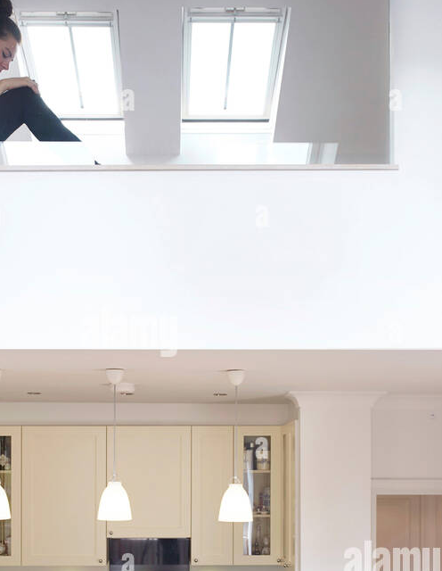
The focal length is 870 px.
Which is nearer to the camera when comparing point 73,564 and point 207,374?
point 207,374

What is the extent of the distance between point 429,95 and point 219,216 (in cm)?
88

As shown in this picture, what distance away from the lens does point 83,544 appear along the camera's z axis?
5.93m

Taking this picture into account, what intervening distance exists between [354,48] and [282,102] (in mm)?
346

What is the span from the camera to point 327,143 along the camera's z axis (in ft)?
10.8

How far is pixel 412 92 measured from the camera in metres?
3.33

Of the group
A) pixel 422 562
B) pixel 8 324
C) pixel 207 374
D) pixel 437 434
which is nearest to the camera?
pixel 8 324

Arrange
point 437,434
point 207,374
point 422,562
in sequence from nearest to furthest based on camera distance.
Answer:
point 207,374, point 437,434, point 422,562

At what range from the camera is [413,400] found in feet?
18.2

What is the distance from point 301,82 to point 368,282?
775mm

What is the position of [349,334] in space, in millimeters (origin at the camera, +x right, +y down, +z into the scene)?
(456, 178, 3183)

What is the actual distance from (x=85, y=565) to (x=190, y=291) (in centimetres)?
349

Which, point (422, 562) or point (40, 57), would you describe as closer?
point (40, 57)

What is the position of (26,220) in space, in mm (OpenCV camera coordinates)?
(-705, -234, 3142)

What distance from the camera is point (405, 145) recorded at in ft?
10.8

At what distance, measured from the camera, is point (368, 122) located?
3.33 m

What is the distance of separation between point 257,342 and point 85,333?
0.62 m

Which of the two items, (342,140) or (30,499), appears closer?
(342,140)

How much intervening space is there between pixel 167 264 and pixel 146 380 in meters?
1.37

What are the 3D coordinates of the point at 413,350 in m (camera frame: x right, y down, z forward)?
(0.69, 0.24, 3.22)

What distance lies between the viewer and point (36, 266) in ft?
10.2

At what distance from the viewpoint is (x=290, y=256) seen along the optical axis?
10.5 feet

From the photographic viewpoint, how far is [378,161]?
10.8 feet
